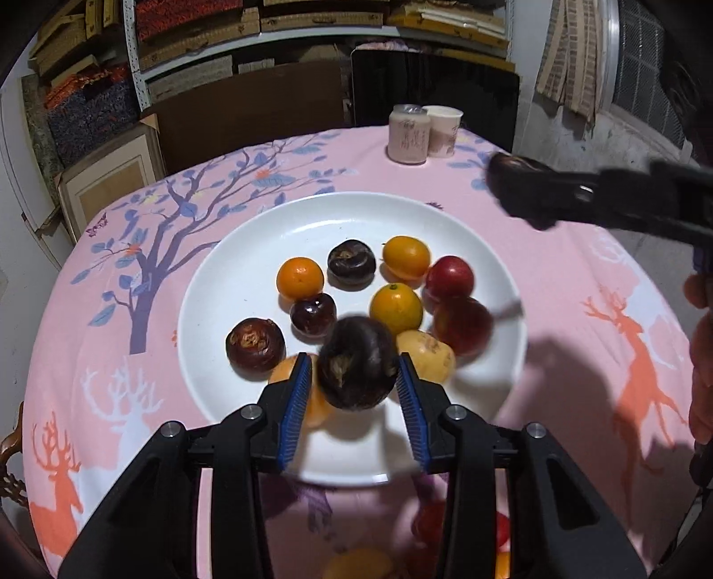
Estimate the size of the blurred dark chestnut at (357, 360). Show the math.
Actual size ≈ 4.1 cm
Endpoints: (355, 411), (359, 315)
Size in pixels = √((359 - 355)² + (411 - 315)²) = 96 px
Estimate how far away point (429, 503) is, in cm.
12.6
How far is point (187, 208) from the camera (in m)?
0.341
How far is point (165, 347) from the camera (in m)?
0.195
